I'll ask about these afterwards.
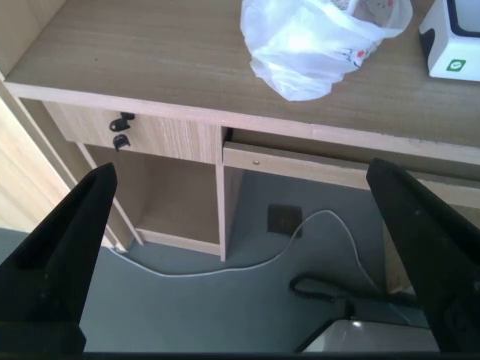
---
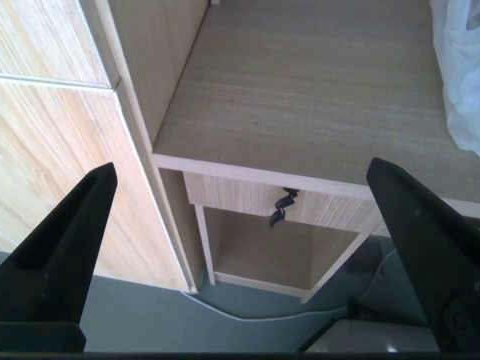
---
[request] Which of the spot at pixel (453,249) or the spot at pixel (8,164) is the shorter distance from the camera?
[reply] spot at pixel (453,249)
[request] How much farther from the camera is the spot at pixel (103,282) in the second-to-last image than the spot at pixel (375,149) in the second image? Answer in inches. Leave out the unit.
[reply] 23.5
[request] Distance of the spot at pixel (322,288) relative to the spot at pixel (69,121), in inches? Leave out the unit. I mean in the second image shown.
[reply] 36.1
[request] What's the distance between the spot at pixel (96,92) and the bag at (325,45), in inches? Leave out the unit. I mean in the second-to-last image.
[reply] 12.2
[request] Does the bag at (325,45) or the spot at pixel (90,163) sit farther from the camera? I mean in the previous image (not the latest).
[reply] spot at pixel (90,163)
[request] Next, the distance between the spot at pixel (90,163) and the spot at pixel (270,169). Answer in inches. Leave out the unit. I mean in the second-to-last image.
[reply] 15.4
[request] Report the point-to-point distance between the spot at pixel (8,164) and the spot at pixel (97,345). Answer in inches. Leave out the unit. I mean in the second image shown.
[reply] 28.0
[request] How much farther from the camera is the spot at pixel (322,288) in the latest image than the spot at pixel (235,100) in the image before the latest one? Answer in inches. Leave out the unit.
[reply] 23.1
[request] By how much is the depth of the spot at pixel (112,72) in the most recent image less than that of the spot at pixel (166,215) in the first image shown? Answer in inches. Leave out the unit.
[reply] 28.5
